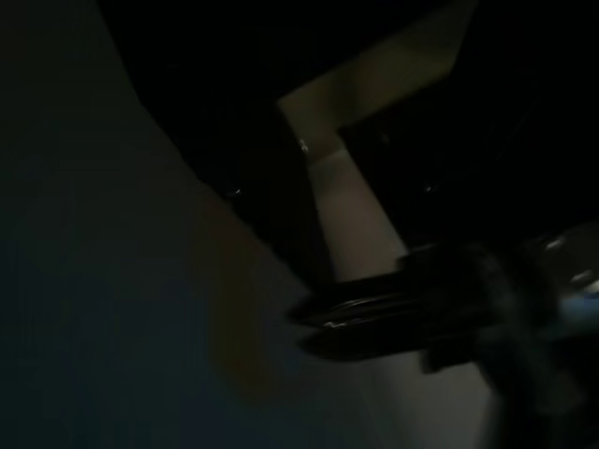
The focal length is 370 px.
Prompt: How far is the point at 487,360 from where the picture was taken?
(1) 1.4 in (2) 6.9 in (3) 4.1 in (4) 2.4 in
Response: (2) 6.9 in

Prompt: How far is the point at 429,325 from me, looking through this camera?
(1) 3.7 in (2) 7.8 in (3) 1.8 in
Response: (2) 7.8 in

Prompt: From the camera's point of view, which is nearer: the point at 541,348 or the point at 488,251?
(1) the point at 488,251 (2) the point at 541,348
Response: (2) the point at 541,348

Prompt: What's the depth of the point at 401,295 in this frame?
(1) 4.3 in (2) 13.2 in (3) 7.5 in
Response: (3) 7.5 in

